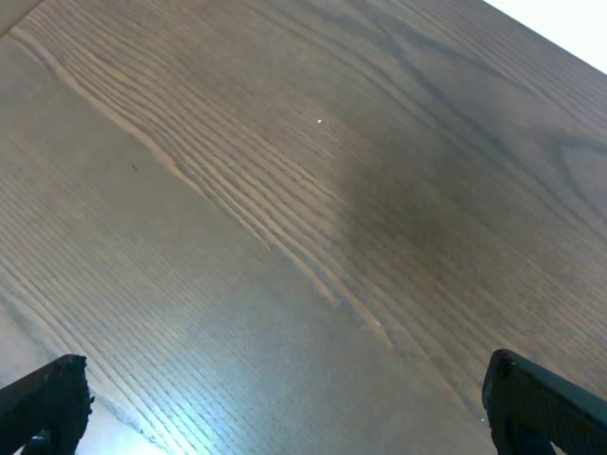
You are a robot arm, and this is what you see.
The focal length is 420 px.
Checking: how far is the surface at column 409, row 206 from my camera right now? Measure in inches. Just the number.
15.5
the surface at column 436, row 169 further than 25 in from cam
True or false?
false
Find the depth of the surface at column 19, row 65. Measure in inches. Just the number.
16.2
Which is the closer of the two, the surface at column 41, row 358 or the surface at column 588, row 105?
surface at column 41, row 358
What's the spatial distance between the surface at column 588, row 105 and the surface at column 247, row 202? Measure in inches. Just the number.
13.9
please estimate depth for the surface at column 247, row 202
Measure in inches. Just the number.
15.2
How far is the surface at column 409, row 206 from the surface at column 19, row 65? Measure in inches. Just the number.
16.6
i need the depth for the surface at column 596, row 166
Measure in inches. Just the number.
16.3
